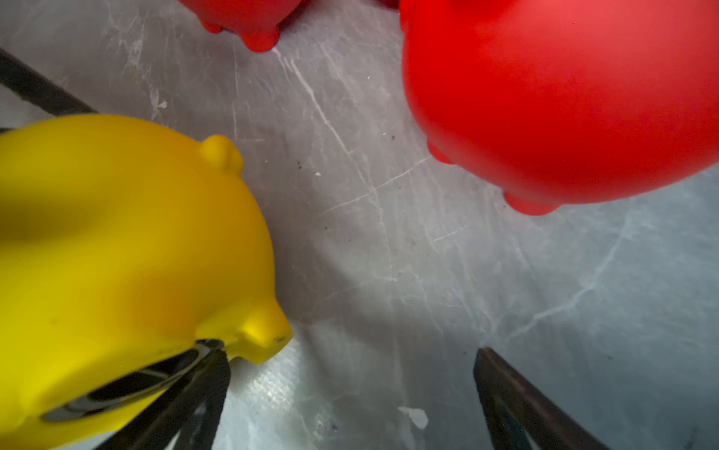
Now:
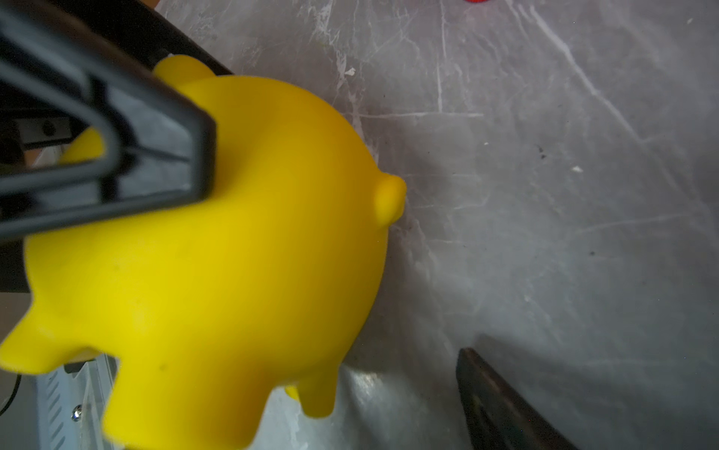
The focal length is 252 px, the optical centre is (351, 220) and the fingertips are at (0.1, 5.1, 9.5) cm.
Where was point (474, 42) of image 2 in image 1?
[257, 84]
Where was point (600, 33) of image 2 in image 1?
[328, 82]
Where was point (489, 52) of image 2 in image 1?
[267, 92]
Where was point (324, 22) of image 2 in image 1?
[136, 56]
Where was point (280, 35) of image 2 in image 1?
[89, 65]
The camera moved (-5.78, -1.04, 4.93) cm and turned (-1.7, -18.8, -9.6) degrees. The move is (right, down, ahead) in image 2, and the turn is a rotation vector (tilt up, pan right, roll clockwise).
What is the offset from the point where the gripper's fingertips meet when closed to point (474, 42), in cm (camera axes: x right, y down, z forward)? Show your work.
Same point in image 1: (257, 84)
Lens distortion: small
Corrected for the turn = (257, 84) rotated by (1.7, 18.8, 9.6) degrees = (366, 75)
Parallax in x = 366 − 474 = -108 px
Pixels from centre = 366 − 351 = 15 px
Depth = (focal length × move right − pixels from centre × move ahead) / parallax = (252 × (-5.78) − 15 × 4.93) / (-108) = (-1456.56 − 73.95) / (-108) = -1530.51 / (-108) = 14.2 cm
Right of the camera ≈ 6.9 cm
Down from the camera ≈ -9.3 cm
Offset = (right, down, depth) − fingertips = (6.9, -9.3, 14.2) − (0.1, 5.1, 9.5) = (6.8, -14.4, 4.7) cm
Between the fingers? no
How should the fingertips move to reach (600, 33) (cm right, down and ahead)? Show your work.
Same point in image 1: (328, 82)
Lens distortion: small
Corrected for the turn = (328, 82) rotated by (1.7, 18.8, 9.6) degrees = (438, 71)
Parallax in x = 438 − 600 = -162 px
Pixels from centre = 438 − 351 = 87 px
Depth = (focal length × move right − pixels from centre × move ahead) / parallax = (252 × (-5.78) − 87 × 4.93) / (-162) = (-1456.56 − 428.91) / (-162) = -1885.47 / (-162) = 11.6 cm
Right of the camera ≈ 11.5 cm
Down from the camera ≈ -7.9 cm
Offset = (right, down, depth) − fingertips = (11.5, -7.9, 11.6) − (0.1, 5.1, 9.5) = (11.4, -13.0, 2.1) cm
Between the fingers? no
